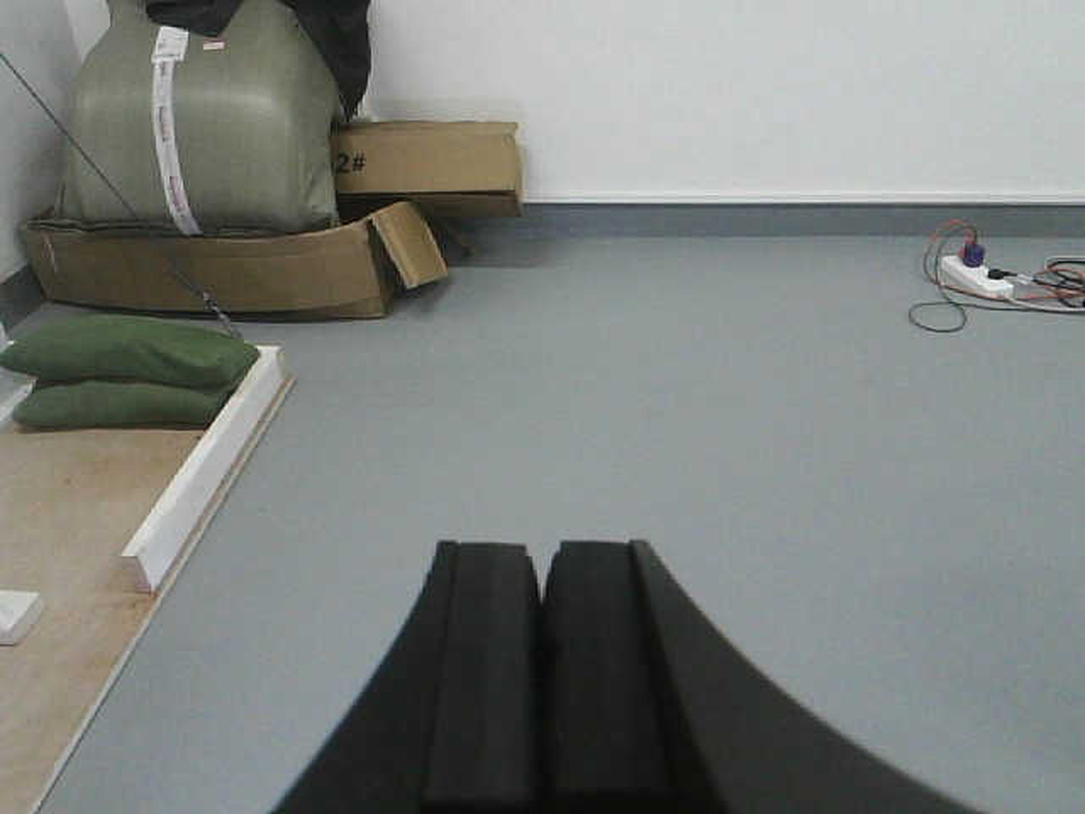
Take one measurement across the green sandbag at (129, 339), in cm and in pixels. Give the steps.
Actual size ≈ 12.7 cm
Edges: (128, 376), (131, 315)
Size in the image = √((131 - 128)² + (376 - 315)²) = 61 px
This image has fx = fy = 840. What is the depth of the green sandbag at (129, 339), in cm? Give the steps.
Depth = focal length × actual size / size in the image = 840 × 12.7 / 61 = 174.9 cm
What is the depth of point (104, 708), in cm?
116.9
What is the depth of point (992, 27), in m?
2.194
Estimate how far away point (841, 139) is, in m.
2.382
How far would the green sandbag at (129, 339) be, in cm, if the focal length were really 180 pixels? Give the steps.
Depth = focal length × actual size / size in the image = 180 × 12.7 / 61 = 37.5 cm
